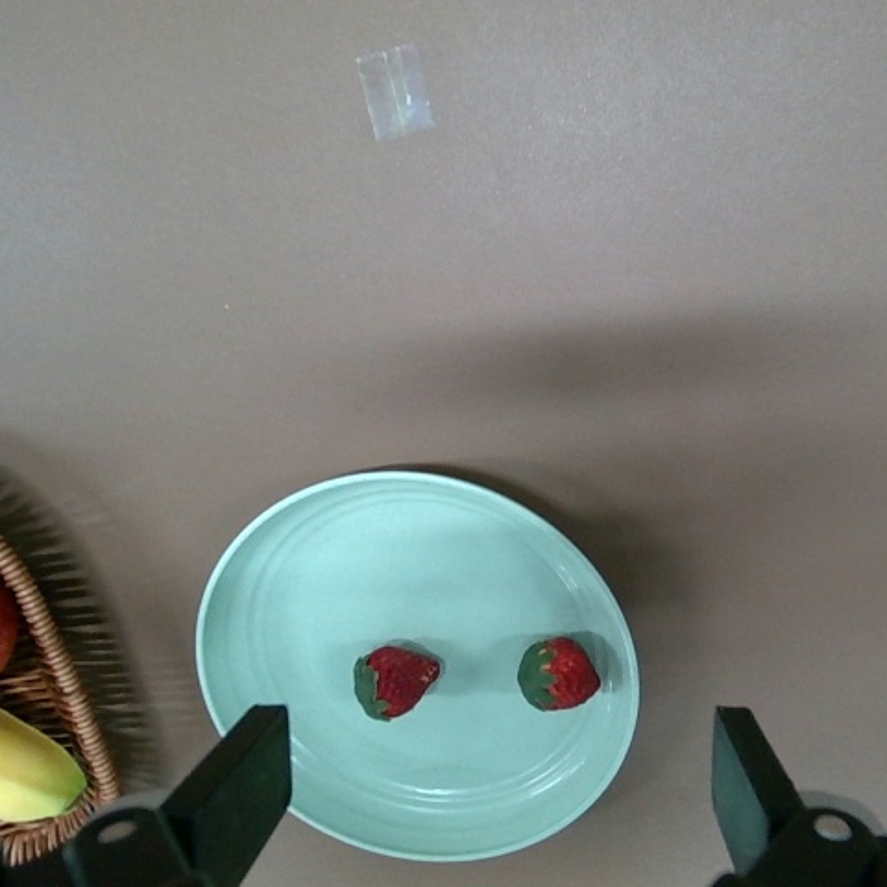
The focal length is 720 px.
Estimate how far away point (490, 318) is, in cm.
28.8
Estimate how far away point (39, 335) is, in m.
0.307
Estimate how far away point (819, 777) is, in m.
0.338
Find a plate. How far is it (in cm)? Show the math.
Pixel: (285, 575)
Edge pixels: (275, 505), (566, 825)
Apparent span = sqrt((566 - 275)**2 + (825 - 505)**2) = 433 px
Physical span ~ 19.6 cm
Depth = focal length * physical span / apparent span = 720 * 19.6 / 433 = 32.6 cm
